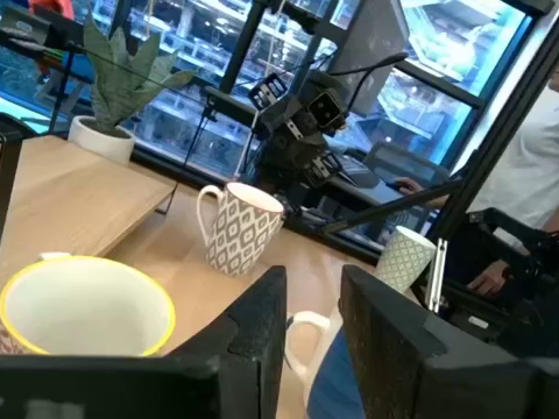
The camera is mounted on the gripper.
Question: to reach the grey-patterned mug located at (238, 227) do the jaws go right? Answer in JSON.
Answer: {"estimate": false}

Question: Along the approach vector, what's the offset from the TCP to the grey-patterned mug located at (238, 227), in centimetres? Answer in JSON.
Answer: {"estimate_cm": 35.4}

